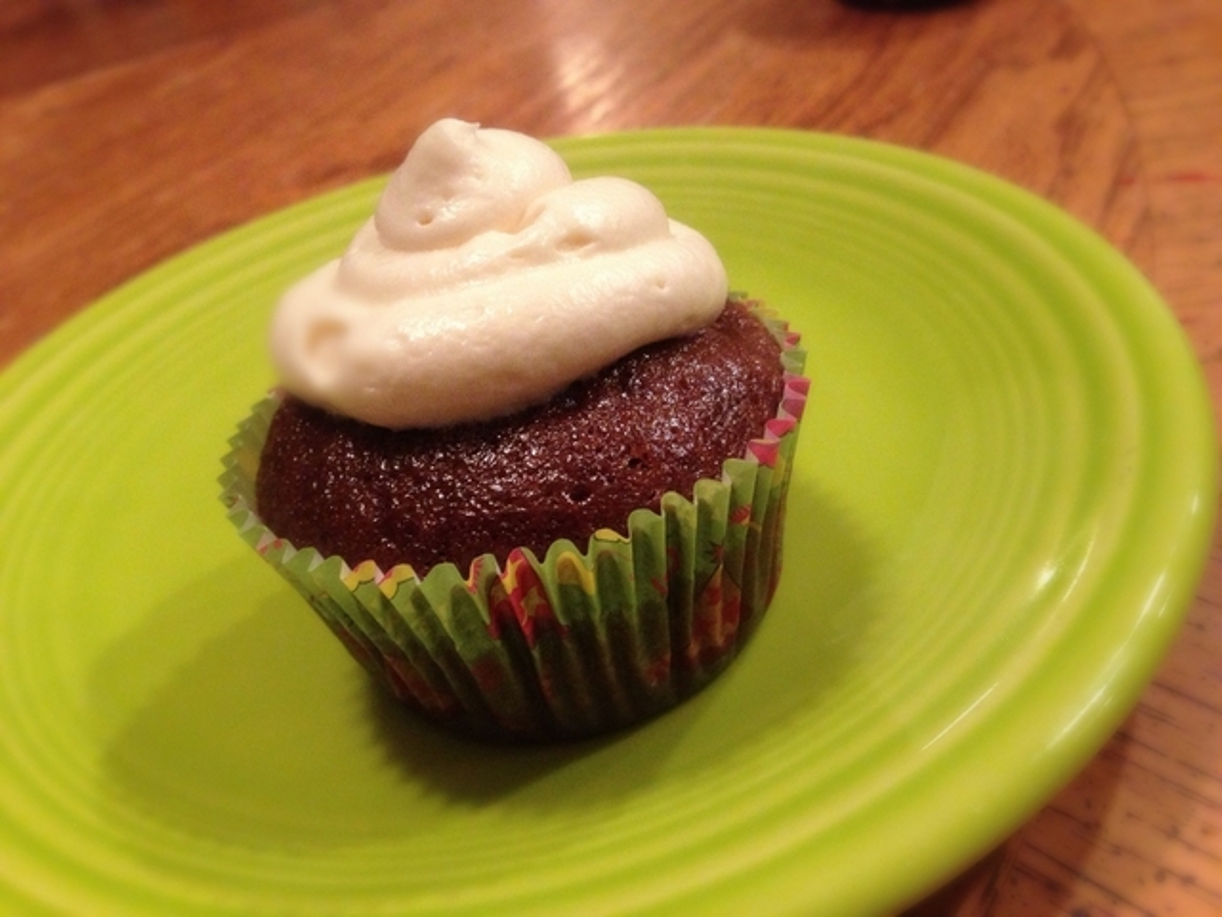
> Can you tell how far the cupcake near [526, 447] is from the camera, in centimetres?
Looks like 18.9 centimetres.
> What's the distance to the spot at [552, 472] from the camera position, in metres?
I'd estimate 0.188 metres.
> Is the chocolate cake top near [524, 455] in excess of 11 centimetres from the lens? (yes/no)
Yes.
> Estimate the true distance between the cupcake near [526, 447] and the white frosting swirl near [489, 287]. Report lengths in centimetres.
Just about 1.9 centimetres.
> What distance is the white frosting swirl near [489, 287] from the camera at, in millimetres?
187 millimetres or so.
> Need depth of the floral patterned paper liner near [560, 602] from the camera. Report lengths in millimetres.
Estimated at 188 millimetres.
